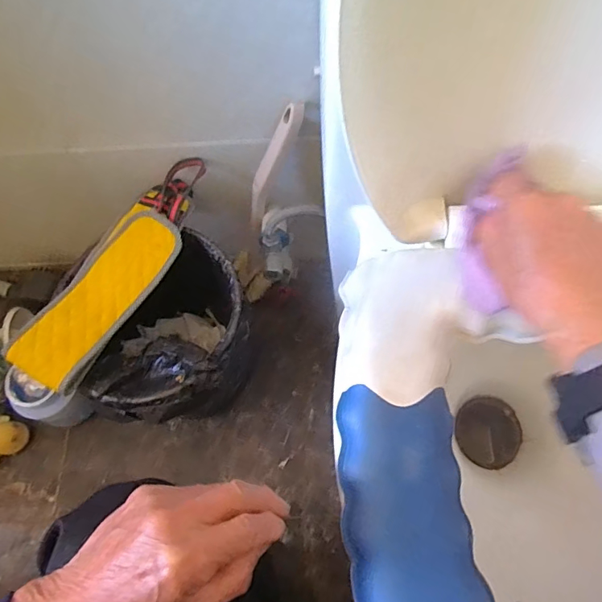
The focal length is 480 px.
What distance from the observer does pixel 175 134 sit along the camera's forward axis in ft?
2.141

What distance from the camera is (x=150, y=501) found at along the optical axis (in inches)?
11.77

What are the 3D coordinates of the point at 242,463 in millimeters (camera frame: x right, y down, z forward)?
(-94, 261, 768)

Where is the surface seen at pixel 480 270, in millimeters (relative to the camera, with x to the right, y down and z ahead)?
(143, -25, 381)

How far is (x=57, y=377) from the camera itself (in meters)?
0.536

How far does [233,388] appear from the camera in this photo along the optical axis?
816mm

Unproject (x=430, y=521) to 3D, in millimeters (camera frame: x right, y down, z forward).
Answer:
(92, 157, 339)

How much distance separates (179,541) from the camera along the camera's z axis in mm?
274

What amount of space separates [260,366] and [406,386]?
48.1cm

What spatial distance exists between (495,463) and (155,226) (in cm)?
51.1

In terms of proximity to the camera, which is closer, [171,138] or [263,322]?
[171,138]

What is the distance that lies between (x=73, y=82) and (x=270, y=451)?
23.06 inches

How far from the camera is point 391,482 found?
0.350 m

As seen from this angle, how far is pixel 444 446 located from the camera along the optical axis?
0.376 m

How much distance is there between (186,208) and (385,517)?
45.9cm

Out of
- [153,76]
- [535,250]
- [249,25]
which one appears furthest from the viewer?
[153,76]

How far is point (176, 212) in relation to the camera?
631 mm

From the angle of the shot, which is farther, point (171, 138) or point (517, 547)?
point (171, 138)

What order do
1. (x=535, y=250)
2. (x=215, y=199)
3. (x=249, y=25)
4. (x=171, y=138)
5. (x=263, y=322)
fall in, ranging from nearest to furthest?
1. (x=535, y=250)
2. (x=249, y=25)
3. (x=171, y=138)
4. (x=215, y=199)
5. (x=263, y=322)

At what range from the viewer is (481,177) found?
1.294 feet

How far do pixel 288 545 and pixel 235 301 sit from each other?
387mm

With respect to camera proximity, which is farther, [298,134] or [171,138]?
[171,138]

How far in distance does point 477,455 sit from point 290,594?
13.86 inches
